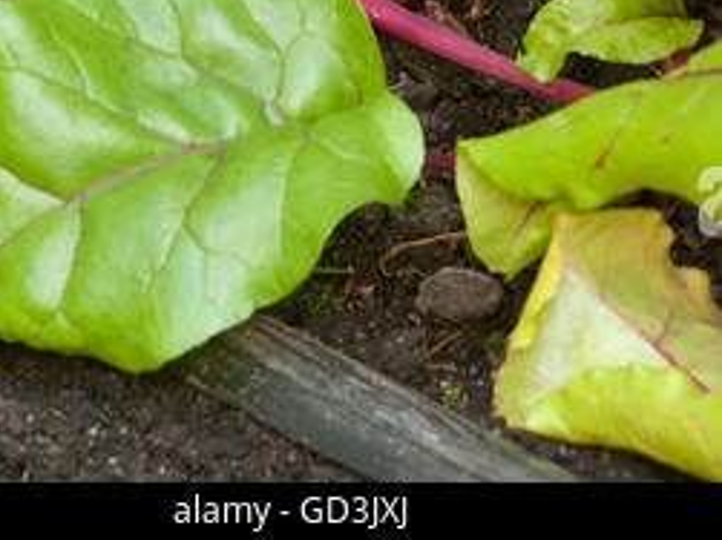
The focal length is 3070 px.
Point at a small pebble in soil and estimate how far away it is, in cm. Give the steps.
Pixel: (458, 297)
Edge pixels: (418, 297), (501, 297)
Apparent span = 501 - 418 = 83 px
Real span: about 2.6 cm
Depth = focal length * real span / apparent span = 3070 * 2.6 / 83 = 96.2 cm
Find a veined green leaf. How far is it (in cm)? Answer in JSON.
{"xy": [153, 153], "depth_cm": 94.2}
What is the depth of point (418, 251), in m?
0.999
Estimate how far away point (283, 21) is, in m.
0.963
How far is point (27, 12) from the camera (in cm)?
95.6
